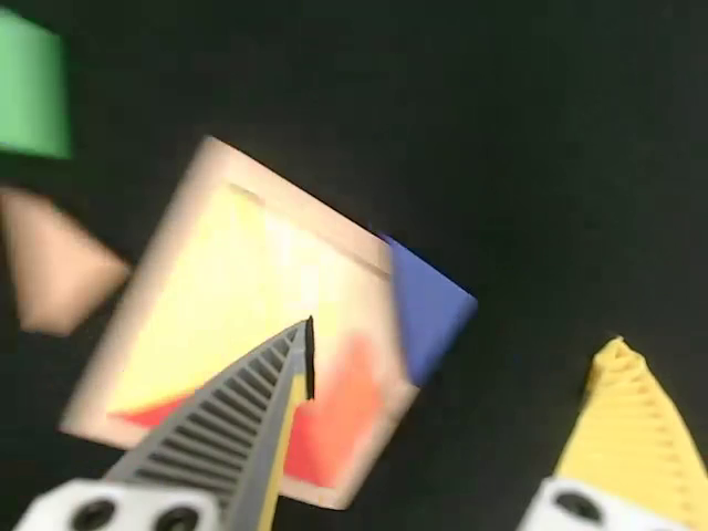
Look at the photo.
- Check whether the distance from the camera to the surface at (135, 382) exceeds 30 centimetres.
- No
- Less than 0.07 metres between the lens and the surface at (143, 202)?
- No
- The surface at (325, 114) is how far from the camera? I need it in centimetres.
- 19.1 centimetres
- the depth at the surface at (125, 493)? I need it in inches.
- 2.8 inches
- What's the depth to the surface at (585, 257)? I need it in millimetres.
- 255 millimetres
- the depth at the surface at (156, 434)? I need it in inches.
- 3.5 inches
